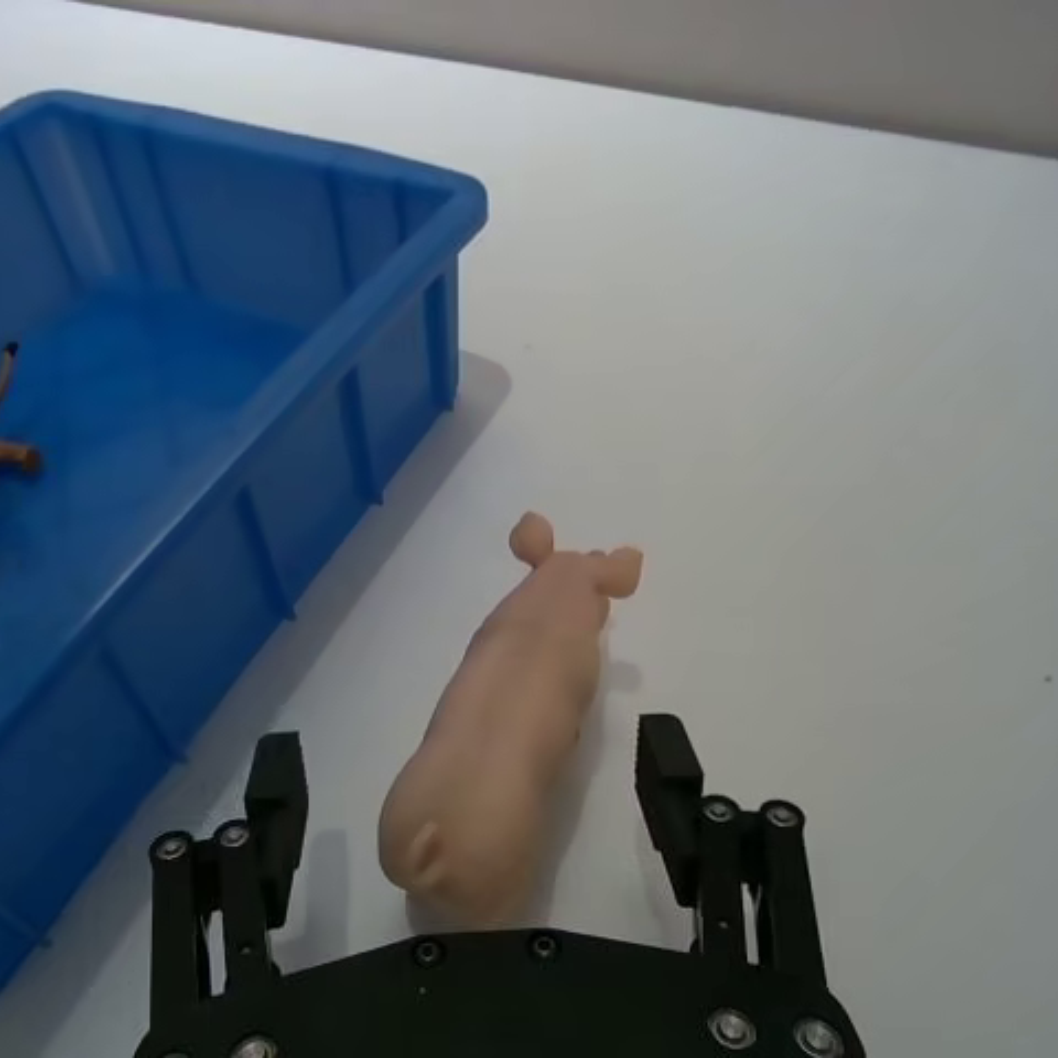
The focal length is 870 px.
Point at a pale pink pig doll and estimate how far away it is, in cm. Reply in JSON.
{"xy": [505, 728], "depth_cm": 16.4}
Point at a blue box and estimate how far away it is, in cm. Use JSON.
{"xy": [254, 157], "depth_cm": 27.3}
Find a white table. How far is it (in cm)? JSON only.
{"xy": [847, 333], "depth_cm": 31.0}
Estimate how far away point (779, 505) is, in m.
0.260
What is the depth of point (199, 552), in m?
0.187
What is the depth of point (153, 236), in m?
0.318
